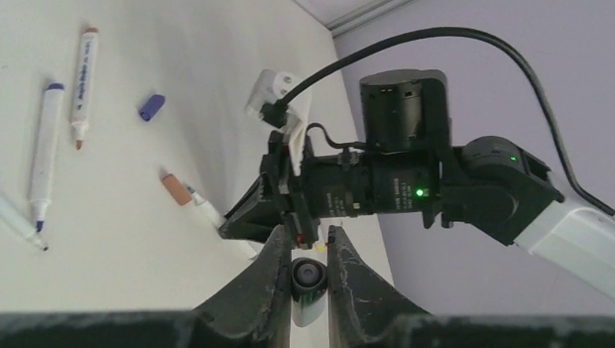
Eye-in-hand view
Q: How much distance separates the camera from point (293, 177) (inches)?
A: approx. 13.8 in
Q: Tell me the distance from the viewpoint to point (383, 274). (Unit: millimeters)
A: approx. 783 mm
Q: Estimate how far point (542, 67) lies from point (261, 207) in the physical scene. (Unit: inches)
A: approx. 25.2 in
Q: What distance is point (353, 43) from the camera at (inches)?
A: approx. 37.0 in
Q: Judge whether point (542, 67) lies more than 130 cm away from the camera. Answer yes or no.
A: no
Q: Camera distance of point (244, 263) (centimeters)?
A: approx. 45.4 cm
